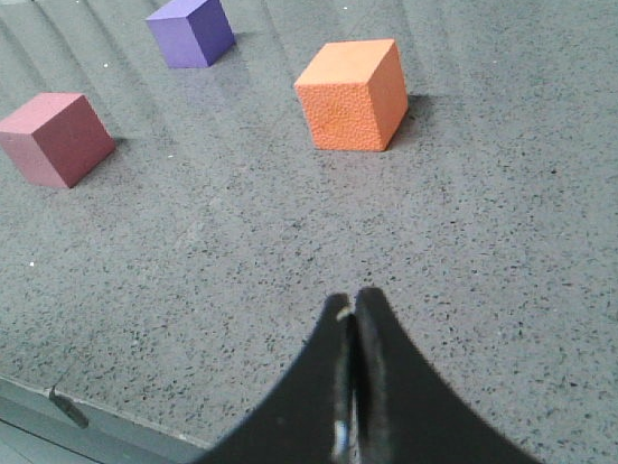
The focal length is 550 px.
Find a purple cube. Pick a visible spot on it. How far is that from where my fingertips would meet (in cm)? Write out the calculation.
Where the fingertips would meet: pixel (366, 333), depth: about 11.7 cm
Purple cube: pixel (190, 27), depth: about 57.5 cm
Ahead = object depth - fingertip depth = 57.5 - 11.7 = 45.8 cm
Right of the fingertips: about -17.1 cm
Down from the fingertips: about -19.2 cm
Straight-line distance = sqrt(ahead^2 + right^2 + down^2) = sqrt(45.8^2 + (-17.1)^2 + (-19.2)^2) = 52.5 cm
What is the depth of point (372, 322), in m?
0.096
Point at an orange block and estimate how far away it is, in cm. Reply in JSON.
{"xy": [349, 87], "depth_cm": 37.9}
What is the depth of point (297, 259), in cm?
34.1
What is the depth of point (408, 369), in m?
0.082
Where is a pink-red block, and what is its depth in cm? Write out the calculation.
Location: (56, 138)
Opposite edges: (29, 101), (82, 177)
Span in the image = sqrt((82 - 29)^2 + (177 - 101)^2) = 93 px
Real span: about 7.9 cm
Distance = focal length * real span / span in the image = 550 * 7.9 / 93 = 46.7 cm
